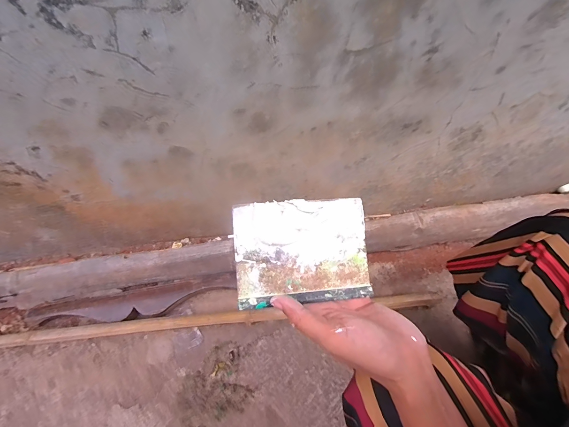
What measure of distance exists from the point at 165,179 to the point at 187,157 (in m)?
0.063

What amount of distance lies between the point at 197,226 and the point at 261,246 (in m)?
0.380

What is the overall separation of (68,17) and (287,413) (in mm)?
649

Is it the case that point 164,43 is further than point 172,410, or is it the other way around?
point 172,410

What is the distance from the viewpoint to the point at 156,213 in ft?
1.759

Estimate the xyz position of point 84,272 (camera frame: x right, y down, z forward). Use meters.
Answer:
(-0.401, 0.118, 0.578)

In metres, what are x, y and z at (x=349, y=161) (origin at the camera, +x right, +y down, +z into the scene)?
(0.110, -0.088, 0.487)

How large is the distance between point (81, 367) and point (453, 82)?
2.608 feet

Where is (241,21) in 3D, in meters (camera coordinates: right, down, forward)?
(-0.041, -0.183, 0.275)

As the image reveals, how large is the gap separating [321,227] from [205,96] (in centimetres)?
21.3

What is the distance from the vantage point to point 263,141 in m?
0.421

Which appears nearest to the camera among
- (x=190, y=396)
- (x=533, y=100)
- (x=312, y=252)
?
(x=312, y=252)

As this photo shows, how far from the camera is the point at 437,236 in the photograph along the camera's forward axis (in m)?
0.667

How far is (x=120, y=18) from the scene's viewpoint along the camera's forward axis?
0.257m

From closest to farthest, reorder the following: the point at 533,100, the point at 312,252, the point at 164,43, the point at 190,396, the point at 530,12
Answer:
the point at 312,252, the point at 164,43, the point at 530,12, the point at 533,100, the point at 190,396

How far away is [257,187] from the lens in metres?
0.507

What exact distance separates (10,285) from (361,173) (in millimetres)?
706

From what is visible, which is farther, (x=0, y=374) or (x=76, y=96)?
(x=0, y=374)

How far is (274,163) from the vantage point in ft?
1.531

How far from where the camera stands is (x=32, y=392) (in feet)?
1.736

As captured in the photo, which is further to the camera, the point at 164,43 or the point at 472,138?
the point at 472,138

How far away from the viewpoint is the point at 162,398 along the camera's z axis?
542mm

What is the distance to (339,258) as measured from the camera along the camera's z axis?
25.8 centimetres
